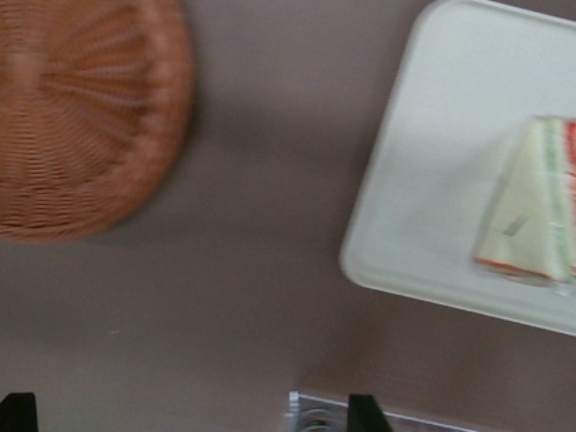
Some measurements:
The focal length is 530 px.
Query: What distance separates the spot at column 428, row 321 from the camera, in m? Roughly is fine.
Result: 0.54
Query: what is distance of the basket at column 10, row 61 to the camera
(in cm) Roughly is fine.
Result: 44
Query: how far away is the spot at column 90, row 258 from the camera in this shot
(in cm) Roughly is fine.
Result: 52
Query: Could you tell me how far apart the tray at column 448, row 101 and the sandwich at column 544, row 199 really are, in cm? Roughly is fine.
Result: 11
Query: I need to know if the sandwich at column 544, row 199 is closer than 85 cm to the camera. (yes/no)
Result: yes
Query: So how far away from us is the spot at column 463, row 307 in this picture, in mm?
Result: 535
